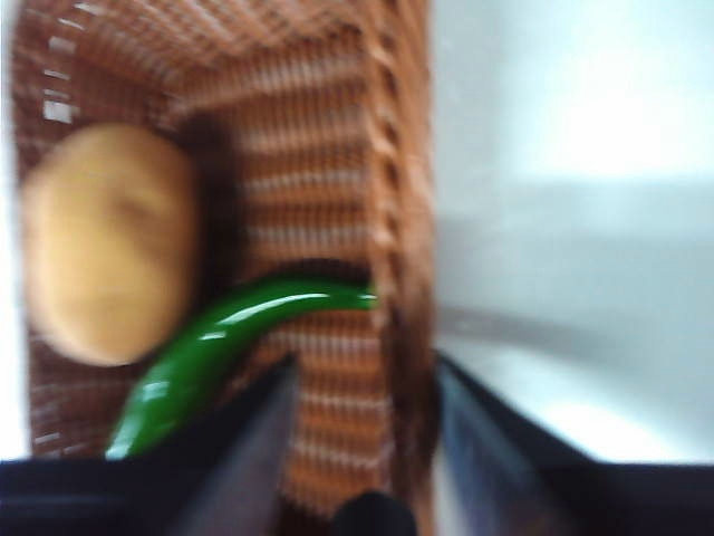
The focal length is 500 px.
The lateral and vertical move bringing the gripper in line with the basket at (335, 169) is 11 millimeters to the left and 38 millimeters up.
The gap between the jaw tips and the potato at (107, 240) is about 101 millimeters.
The approach-axis offset between the TCP and the basket at (335, 169) is 77 millimeters.
For alignment with the glossy green cucumber at (223, 347), the direction of travel is left.
Depth-wise, along the approach, the glossy green cucumber at (223, 347) lies in front of the fingers by 52 millimeters.
